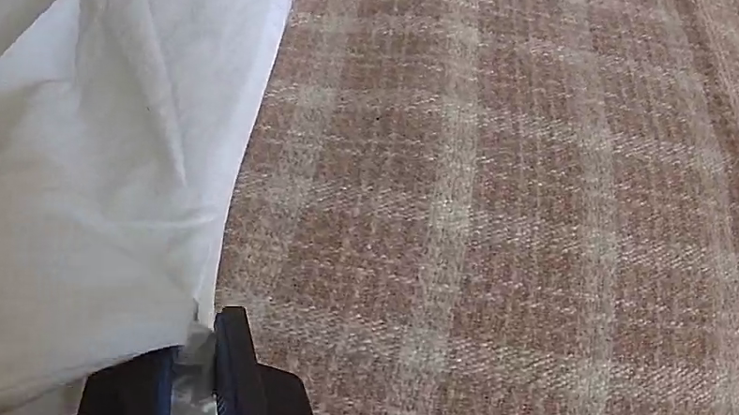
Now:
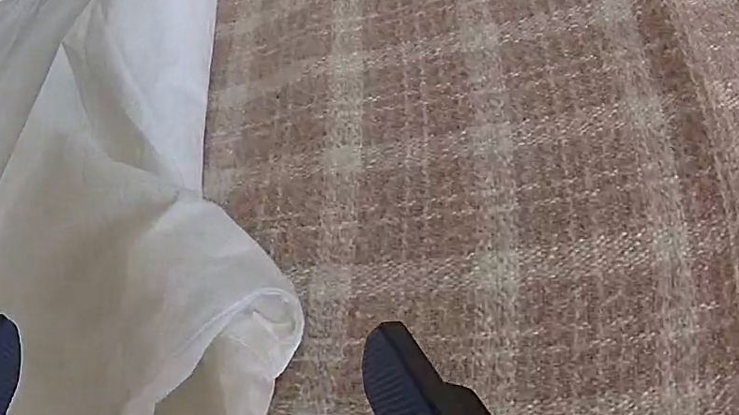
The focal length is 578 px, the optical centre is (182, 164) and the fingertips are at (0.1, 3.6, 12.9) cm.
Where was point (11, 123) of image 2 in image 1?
out of view
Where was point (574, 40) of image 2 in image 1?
[676, 175]
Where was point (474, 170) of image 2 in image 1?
[581, 270]
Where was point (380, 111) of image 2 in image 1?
[493, 176]
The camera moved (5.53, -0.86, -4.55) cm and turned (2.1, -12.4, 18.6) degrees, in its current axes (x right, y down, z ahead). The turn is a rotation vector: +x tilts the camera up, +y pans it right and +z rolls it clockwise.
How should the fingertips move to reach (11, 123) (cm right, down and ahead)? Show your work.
Same point in image 1: out of view, so can't triangulate
Estimated depth ~ 29.6 cm
Right of the camera ~ -9.1 cm
Down from the camera ~ -2.2 cm
Offset = (right, down, depth) - fingertips = (-9.1, -2.2, 29.6) - (0.1, 3.6, 12.9) = (-9.2, -5.8, 16.7) cm
Between the fingers? no
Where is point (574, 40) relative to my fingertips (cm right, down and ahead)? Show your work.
Same point in image 1: (676, 175)
Lens distortion: too large to triangulate
Estimated depth ~ 14.2 cm
Right of the camera ~ 11.8 cm
Down from the camera ~ -3.7 cm
Offset = (right, down, depth) - fingertips = (11.8, -3.7, 14.2) - (0.1, 3.6, 12.9) = (11.7, -7.3, 1.3) cm
Between the fingers? no
